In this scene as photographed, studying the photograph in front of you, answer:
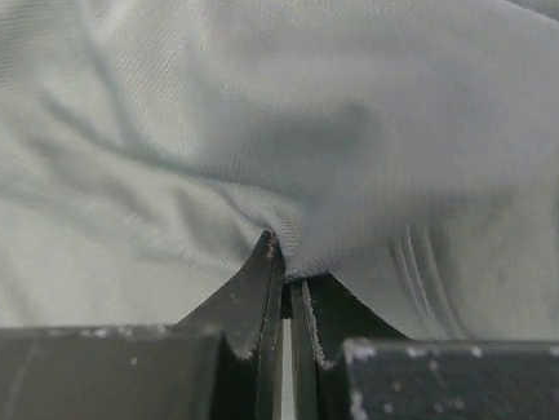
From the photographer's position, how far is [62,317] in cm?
19.7

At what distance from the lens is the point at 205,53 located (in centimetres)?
14.3

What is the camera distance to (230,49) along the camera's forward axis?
14.1 centimetres

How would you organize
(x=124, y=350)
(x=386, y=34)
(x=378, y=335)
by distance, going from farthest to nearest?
(x=386, y=34)
(x=378, y=335)
(x=124, y=350)

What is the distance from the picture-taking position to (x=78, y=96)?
165mm

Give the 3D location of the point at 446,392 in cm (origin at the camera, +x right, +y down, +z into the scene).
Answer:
(1.0, 1.1, 3.2)

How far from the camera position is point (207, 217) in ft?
0.54

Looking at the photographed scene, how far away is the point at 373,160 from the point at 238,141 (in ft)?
0.13

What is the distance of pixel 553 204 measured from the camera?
14.5 cm

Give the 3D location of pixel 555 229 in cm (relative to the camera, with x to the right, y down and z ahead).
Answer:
(8.2, 0.6, 14.8)

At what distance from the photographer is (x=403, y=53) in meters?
0.13

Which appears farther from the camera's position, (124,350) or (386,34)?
(386,34)

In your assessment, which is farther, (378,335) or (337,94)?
(337,94)

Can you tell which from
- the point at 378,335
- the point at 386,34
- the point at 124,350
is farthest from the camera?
the point at 386,34

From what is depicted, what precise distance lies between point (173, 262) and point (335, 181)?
0.07 metres

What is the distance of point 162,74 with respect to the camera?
15.0 cm

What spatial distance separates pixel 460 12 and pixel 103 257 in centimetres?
14.3

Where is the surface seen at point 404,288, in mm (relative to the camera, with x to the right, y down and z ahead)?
(39, 25, 160)

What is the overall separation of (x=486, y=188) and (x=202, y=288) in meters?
0.10

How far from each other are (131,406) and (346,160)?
116 millimetres

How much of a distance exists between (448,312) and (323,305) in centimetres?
8.4

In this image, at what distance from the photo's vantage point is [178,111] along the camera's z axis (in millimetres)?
152
